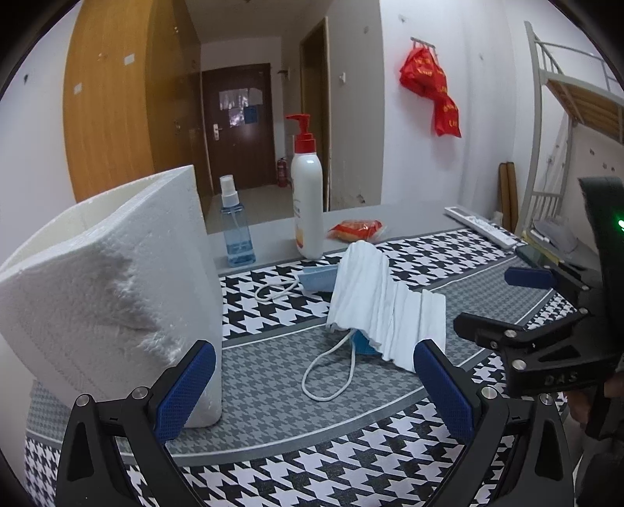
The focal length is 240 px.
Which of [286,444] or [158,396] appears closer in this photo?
[158,396]

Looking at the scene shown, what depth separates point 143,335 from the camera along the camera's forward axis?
8.8 centimetres

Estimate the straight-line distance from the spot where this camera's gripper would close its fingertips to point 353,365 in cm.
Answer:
8.2

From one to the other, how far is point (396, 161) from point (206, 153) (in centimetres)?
293.2

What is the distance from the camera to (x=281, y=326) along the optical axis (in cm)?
24.1

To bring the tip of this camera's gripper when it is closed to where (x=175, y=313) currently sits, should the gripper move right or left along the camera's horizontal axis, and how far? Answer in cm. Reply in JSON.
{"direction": "left", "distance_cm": 7.9}

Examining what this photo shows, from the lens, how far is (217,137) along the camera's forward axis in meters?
2.963

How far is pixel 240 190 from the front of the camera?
3465 millimetres

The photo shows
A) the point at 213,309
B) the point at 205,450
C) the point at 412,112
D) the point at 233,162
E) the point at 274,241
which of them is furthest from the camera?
the point at 233,162

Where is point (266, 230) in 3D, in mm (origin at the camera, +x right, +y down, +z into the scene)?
(-86, -75, 431)

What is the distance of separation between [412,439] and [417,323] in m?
0.121

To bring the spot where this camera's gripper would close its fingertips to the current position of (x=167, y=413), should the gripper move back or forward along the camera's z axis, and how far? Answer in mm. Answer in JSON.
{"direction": "back", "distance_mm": 72}

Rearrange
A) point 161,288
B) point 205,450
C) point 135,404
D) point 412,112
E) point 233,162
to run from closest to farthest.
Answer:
point 135,404 < point 161,288 < point 205,450 < point 412,112 < point 233,162

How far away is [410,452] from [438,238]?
363mm

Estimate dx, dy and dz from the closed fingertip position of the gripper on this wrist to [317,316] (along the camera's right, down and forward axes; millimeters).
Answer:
(4, 13, 121)

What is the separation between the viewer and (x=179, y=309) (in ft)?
0.422

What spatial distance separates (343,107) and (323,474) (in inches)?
76.33

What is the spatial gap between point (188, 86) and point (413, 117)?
7.354 feet

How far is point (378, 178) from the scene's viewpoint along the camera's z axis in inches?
53.01

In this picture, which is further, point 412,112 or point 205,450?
point 412,112

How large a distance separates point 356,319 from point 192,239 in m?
0.150

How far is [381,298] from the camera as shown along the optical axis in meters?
0.222

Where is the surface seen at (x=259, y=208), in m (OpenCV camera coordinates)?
(-0.635, -0.738, 2.714)

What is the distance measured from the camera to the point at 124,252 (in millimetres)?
74

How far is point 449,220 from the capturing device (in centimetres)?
46.5

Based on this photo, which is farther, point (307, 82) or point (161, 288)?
point (307, 82)

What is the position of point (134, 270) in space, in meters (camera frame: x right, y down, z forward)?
(-0.076, 0.000, 0.081)
